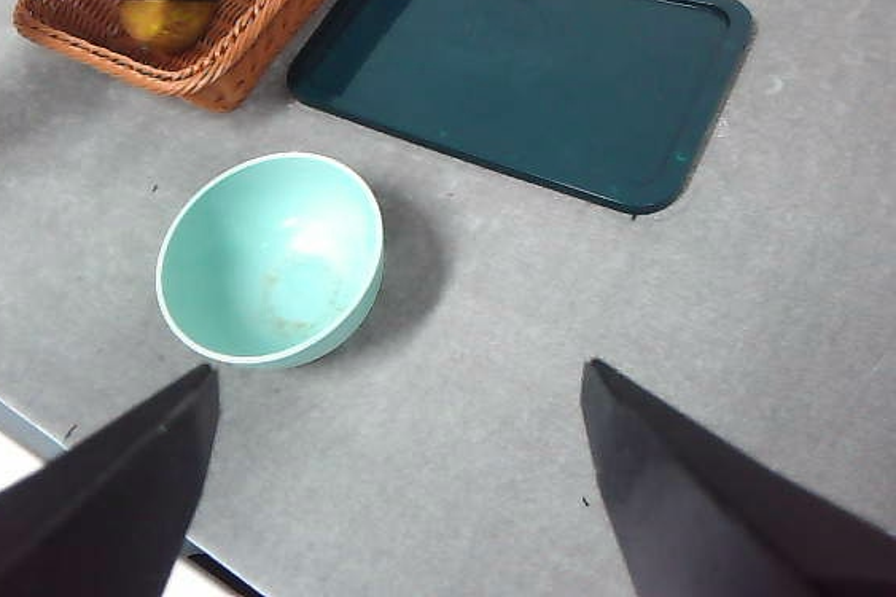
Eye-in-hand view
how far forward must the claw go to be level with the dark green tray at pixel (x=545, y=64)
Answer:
34.9 centimetres
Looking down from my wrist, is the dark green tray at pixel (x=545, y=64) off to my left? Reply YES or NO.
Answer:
NO
